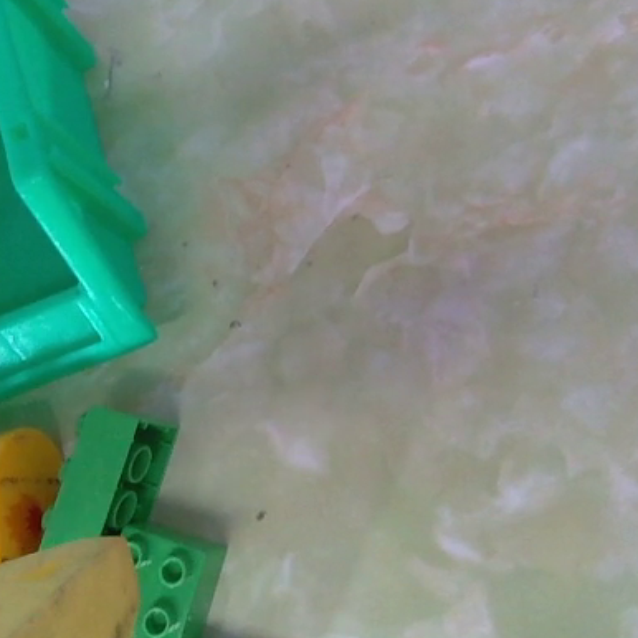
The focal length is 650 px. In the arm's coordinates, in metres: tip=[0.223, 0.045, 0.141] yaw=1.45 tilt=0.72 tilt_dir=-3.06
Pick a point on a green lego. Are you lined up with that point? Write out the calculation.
Green lego: pixel (113, 473)
Where the gripper would land, going straight down: (457, 520)
Offset right in the picture ≈ -0.109 m
Offset up in the picture ≈ 0.017 m
Picture right, in the arm's axes = (cos(yaw), sin(yaw)) = (cos(1.45), sin(1.45)) = (0.121, 0.993)
Picture up, in the arm's axes = (-sin(yaw), cos(yaw)) = (-0.993, 0.121)
Move = offset right · picture right + offset up · picture up = -0.109 · (0.121, 0.993) + 0.017 · (-0.993, 0.121) = (-0.030, -0.106) m
Target = tip + move = (0.223, 0.045) + (-0.030, -0.106) = (0.193, -0.061) m
Distance to move = √((-0.030)² + (-0.106)²) = 0.110 m
Lined up (within 0.02 m)? 0.110 ≥ 0.02, so no
